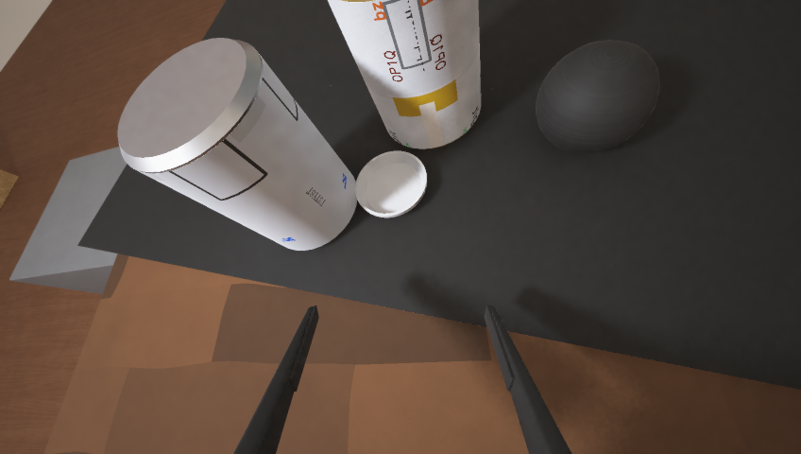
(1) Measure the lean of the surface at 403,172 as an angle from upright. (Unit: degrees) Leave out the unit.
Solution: 90
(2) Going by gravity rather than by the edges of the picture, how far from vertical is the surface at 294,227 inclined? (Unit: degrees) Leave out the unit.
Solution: 0
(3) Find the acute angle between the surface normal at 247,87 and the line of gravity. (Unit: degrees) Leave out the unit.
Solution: 45
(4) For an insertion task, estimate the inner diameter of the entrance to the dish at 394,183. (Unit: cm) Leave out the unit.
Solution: 4.8
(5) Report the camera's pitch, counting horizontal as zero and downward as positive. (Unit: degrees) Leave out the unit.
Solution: 62
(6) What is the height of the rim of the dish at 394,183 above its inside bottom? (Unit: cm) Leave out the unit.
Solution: 0.8
